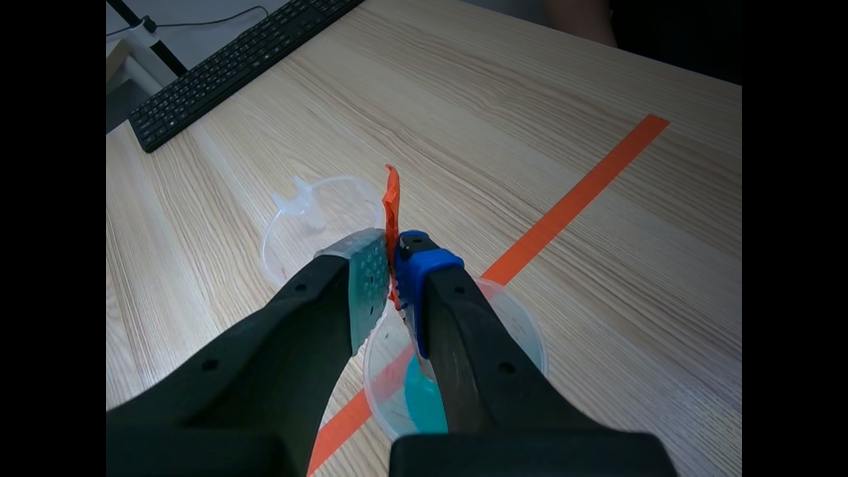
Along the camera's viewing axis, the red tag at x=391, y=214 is 12.6 centimeters out.
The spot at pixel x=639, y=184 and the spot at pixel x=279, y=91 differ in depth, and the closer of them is the spot at pixel x=639, y=184.
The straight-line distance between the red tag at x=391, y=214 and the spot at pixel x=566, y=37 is 41.4 centimeters.
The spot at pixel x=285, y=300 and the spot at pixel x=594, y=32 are 60.3 centimeters apart.
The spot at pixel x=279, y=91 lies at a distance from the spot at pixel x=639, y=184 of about 48.0 centimeters.
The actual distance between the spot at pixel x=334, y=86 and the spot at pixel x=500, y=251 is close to 34.3 centimeters.
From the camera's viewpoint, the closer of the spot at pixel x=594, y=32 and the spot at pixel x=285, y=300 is the spot at pixel x=285, y=300.
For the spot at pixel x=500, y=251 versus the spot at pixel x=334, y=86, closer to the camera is the spot at pixel x=500, y=251.
